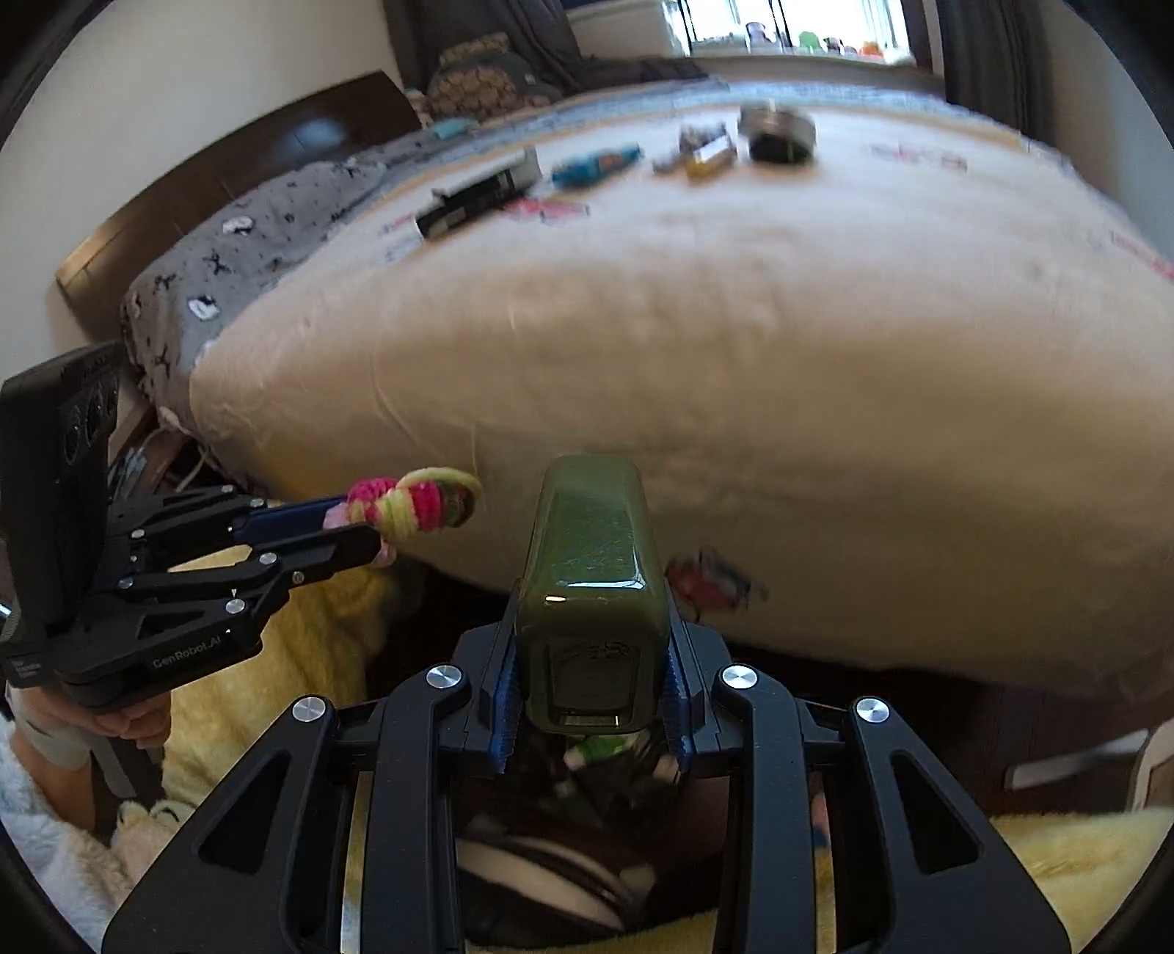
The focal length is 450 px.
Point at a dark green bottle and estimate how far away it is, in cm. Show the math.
Position in the image: (593, 579)
Edges: (518, 599), (668, 599)
Size in pixels = 668 - 518 = 150 px
Real size: about 2.9 cm
Depth = focal length * real size / size in pixels = 450 * 2.9 / 150 = 8.7 cm
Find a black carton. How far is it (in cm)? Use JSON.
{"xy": [478, 201], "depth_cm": 31.8}
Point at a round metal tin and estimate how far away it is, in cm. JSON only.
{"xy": [777, 128], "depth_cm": 24.1}
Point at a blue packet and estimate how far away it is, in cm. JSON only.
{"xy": [594, 166], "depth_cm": 30.6}
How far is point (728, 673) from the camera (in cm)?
7.4
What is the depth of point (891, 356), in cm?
12.6
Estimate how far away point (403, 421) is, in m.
0.24
